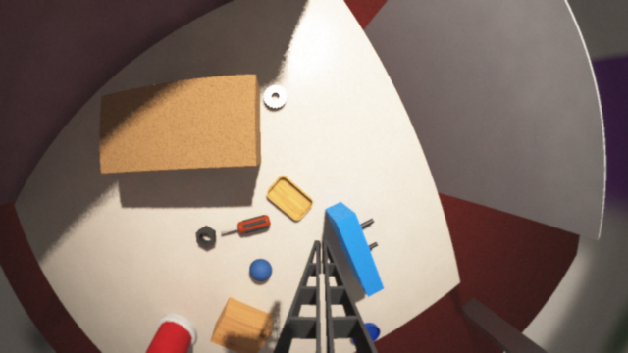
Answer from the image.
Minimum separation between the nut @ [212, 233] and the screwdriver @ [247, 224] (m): 0.011
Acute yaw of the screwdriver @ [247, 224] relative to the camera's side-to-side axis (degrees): 14
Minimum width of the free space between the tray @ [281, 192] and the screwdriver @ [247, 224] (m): 0.023
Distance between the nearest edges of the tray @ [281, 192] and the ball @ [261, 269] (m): 0.086
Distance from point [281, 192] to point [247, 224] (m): 0.074
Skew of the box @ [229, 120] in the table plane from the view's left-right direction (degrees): 1
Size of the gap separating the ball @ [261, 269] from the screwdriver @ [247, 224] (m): 0.048
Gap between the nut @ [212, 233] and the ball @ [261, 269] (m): 0.069
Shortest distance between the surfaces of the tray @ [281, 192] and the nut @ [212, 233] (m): 0.111
